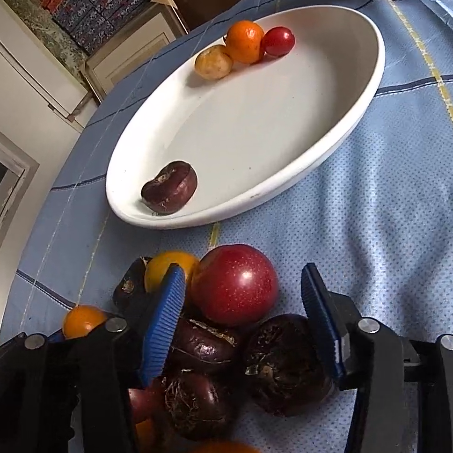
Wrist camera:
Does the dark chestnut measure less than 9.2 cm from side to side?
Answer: Yes
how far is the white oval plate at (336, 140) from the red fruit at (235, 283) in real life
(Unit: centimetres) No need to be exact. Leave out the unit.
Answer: 8
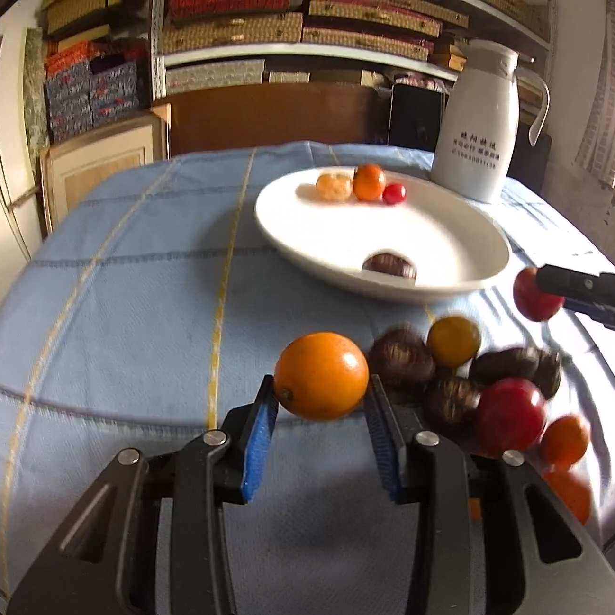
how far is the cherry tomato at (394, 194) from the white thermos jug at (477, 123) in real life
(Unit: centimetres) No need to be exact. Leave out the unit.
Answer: 22
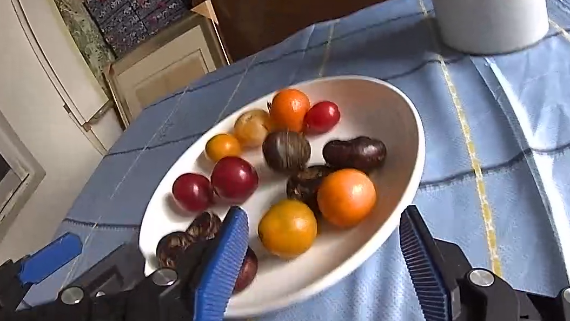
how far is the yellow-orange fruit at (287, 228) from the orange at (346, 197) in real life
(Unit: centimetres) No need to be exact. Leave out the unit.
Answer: 4
